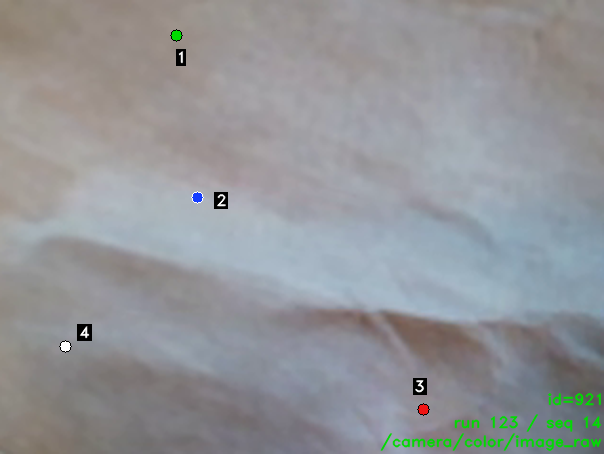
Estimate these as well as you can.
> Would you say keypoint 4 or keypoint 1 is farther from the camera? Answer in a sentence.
Seen from the camera, of keypoint 4 and keypoint 1 the further one is keypoint 4.
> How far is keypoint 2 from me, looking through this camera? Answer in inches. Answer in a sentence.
Relative to the camera, keypoint 2 sits at a depth of 7 inches.
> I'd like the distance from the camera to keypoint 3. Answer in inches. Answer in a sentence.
The range from the camera to keypoint 3 is 8 inches.
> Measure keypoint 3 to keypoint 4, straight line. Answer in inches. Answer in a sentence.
The straight-line distance between keypoint 3 and keypoint 4 is 3 inches.
